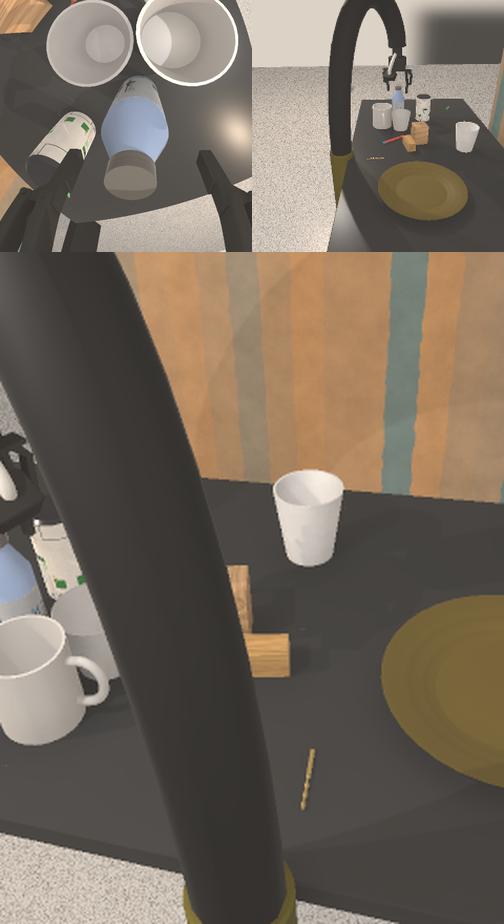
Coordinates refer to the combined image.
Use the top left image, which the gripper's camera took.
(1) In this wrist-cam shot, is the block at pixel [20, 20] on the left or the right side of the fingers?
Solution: Left.
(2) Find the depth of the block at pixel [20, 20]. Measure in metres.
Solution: About 0.113 metres.
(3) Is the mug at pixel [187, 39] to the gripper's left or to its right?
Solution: Right.
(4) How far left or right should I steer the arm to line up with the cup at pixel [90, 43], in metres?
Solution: Left 0.069 metres.
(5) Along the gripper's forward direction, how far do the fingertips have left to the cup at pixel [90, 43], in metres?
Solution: About 0.140 metres.
